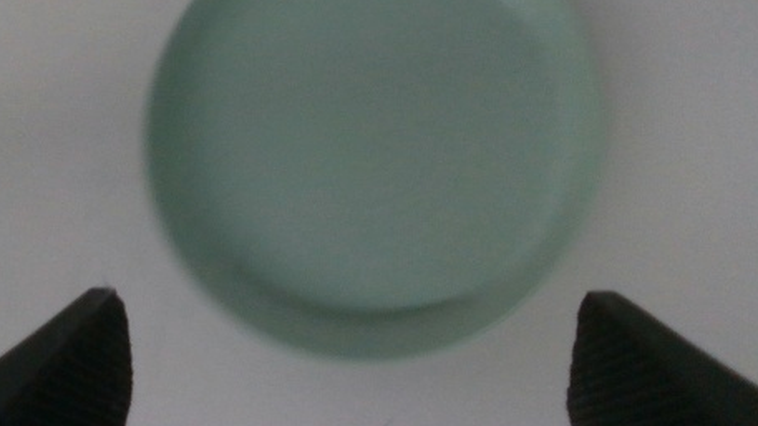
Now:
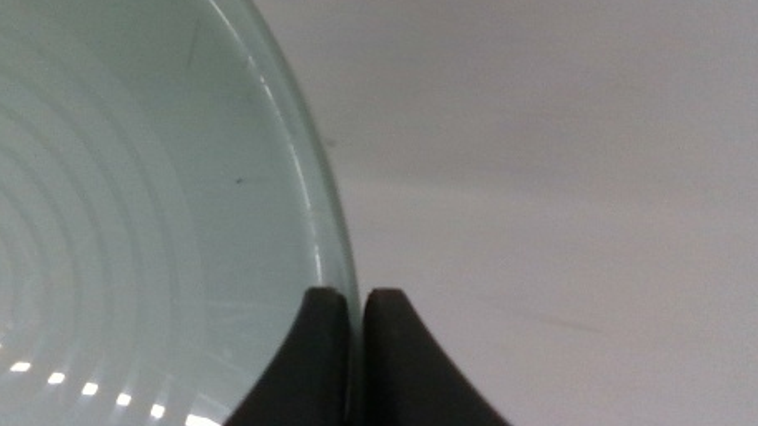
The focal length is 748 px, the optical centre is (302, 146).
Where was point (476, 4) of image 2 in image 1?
[49, 0]
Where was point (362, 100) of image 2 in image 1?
out of view
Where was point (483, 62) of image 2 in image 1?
[60, 38]
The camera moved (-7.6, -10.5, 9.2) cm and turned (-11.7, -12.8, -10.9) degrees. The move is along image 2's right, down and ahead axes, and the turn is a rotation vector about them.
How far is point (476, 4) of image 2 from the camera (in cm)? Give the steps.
In image 1: (49, 0)
Lens distortion: small
Corrected for the turn = (49, 0) rotated by (11.7, 12.8, 10.9) degrees = (261, -188)
Disparity in x = 261 − 476 = -215 px
Pixels from centre = 261 − 302 = -41 px
Depth = (focal length × move right − pixels from centre × move ahead) / disparity = (748 × (-7.6) − (-41) × 9.2) / (-215) = (-5684.8 − (-377.2)) / (-215) = -5307.6 / (-215) = 24.7 cm
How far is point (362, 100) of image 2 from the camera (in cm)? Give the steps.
In image 1: out of view, so can't triangulate
Depth ≈ 25.7 cm
